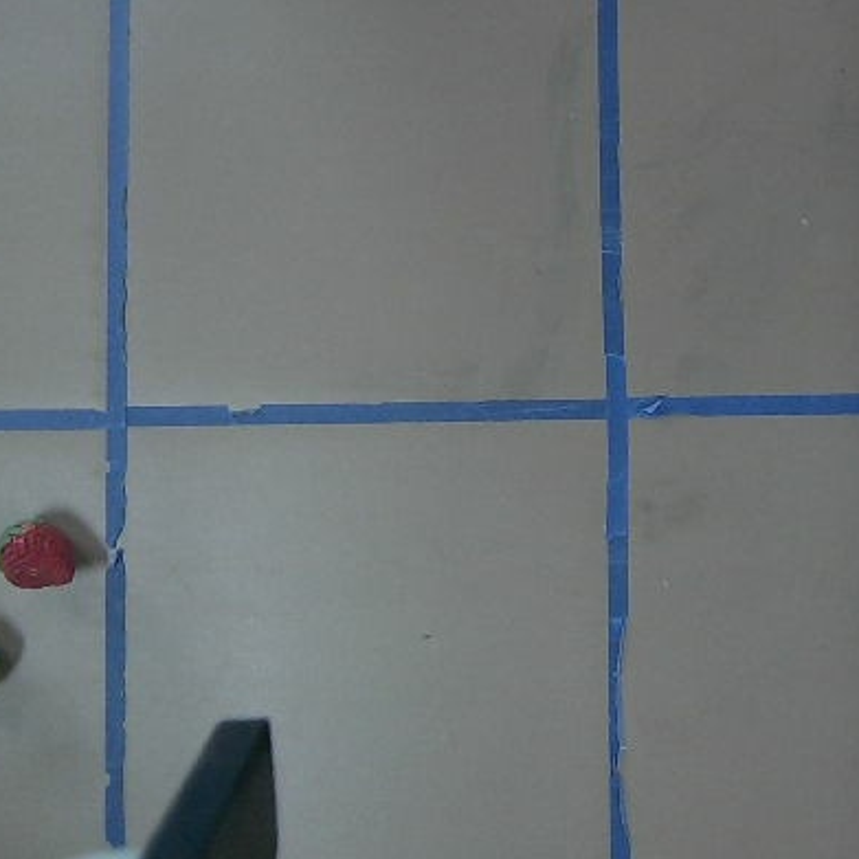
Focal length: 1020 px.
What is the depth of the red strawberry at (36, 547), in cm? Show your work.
Actual span ≈ 3.0 cm
Edges: (36, 521), (36, 587)
Span in the image = 587 - 521 = 66 px
Depth = focal length * actual span / span in the image = 1020 * 3.0 / 66 = 46.4 cm
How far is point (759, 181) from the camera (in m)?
0.50
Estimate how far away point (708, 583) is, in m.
0.49
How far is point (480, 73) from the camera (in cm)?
50.2
